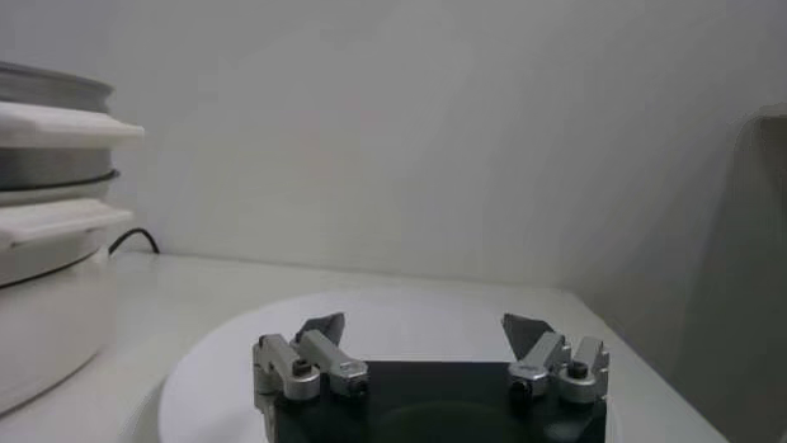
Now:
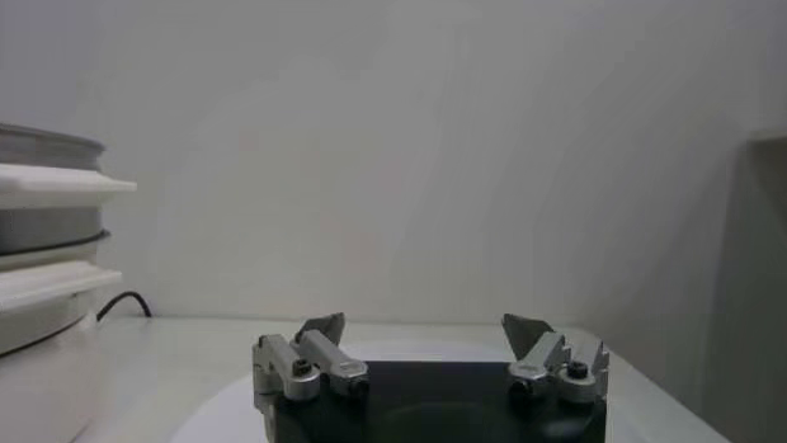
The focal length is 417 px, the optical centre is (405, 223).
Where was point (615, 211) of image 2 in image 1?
[613, 180]
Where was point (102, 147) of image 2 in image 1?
[110, 90]
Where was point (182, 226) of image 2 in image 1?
[188, 169]
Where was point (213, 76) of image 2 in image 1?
[220, 18]
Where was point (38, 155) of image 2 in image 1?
[49, 96]
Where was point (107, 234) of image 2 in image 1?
[117, 174]
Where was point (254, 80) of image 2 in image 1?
[261, 25]
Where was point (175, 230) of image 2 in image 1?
[182, 172]
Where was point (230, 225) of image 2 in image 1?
[234, 170]
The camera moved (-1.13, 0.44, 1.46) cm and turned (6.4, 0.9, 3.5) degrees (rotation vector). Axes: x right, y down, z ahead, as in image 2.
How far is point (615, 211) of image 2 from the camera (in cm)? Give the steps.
In image 1: (613, 180)
Lens distortion: small
Corrected for the turn = (613, 180) rotated by (-6.4, -0.9, -3.5) degrees = (602, 215)
Disparity in x = 602 - 615 = -13 px
Pixels from centre = 602 - 405 = 197 px
Depth = (focal length · move right - pixels from centre · move ahead) / disparity = (417 · (-1.13) - 197 · 1.46) / (-13) = (-471.21 - 287.62) / (-13) = -758.83 / (-13) = 58.4 cm
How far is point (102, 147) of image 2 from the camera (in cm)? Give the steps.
In image 1: (110, 90)
Lens distortion: small
Corrected for the turn = (110, 90) rotated by (-6.4, -0.9, -3.5) degrees = (102, 156)
Disparity in y = 156 - 147 = 9 px, too small to triangulate
Estimated depth ≈ 31.4 cm
